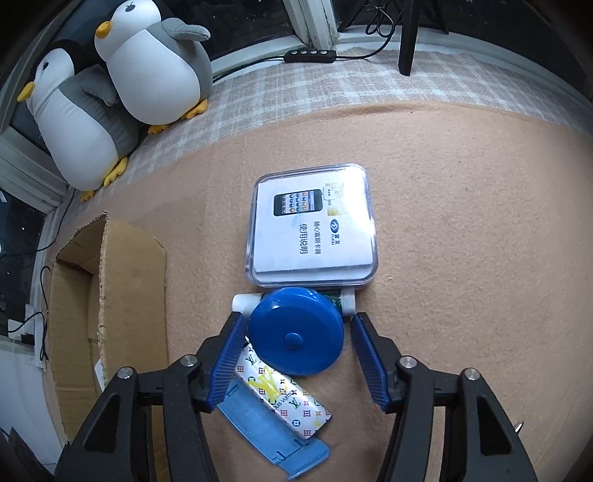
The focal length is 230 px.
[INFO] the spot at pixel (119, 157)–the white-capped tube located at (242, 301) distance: 31.7 cm
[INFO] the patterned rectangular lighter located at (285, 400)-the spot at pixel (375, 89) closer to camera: The patterned rectangular lighter located at (285, 400)
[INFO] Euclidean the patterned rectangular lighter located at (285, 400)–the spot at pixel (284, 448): 4.0 cm
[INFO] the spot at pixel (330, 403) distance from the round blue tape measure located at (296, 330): 5.4 cm
